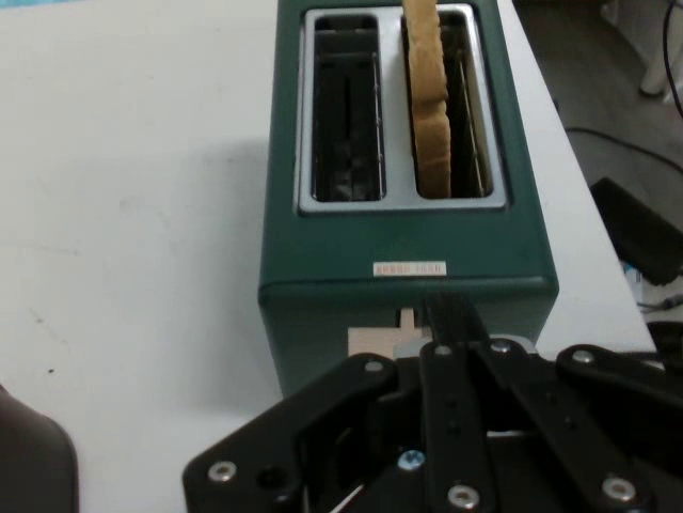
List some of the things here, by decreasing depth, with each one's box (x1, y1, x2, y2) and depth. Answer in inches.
1. dark brown object: [591, 178, 683, 285], 43.8 in
2. dark brown object: [0, 389, 78, 513], 13.5 in
3. bread slice: [403, 0, 450, 199], 11.1 in
4. green toaster: [258, 0, 558, 394], 11.1 in

